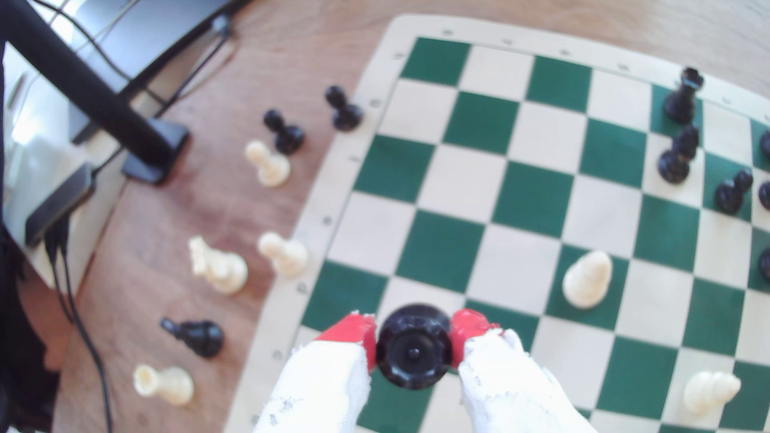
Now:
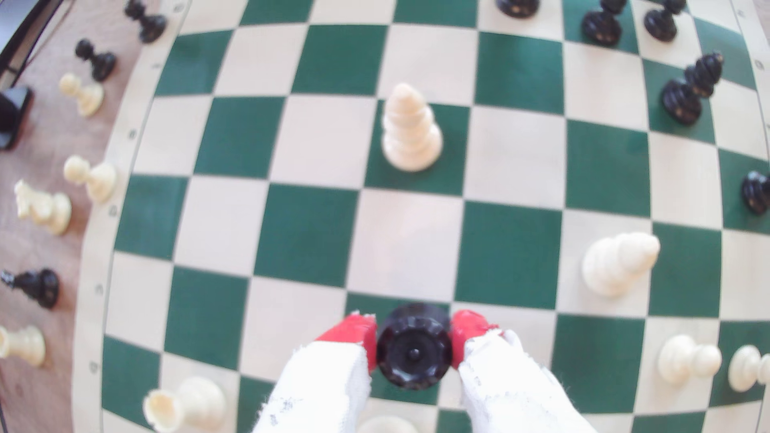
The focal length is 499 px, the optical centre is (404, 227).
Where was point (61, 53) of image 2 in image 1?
[229, 103]
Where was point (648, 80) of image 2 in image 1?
[753, 246]
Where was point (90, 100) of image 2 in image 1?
[276, 172]
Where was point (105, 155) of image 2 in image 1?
[294, 232]
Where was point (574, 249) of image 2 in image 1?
[681, 378]
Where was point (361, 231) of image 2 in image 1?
[537, 350]
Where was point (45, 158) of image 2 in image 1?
[214, 212]
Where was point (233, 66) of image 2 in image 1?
[436, 183]
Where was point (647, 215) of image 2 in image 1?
[733, 355]
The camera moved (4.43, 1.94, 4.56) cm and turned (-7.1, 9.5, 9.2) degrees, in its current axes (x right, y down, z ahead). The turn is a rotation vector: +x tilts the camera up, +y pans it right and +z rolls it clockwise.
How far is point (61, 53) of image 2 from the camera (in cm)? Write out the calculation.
In image 1: (229, 103)
Lens distortion: too large to triangulate
Depth by eye ~ 21.9 cm
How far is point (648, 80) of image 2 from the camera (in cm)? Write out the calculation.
In image 1: (753, 246)
Lens distortion: too large to triangulate
Depth by eye ~ 17.7 cm
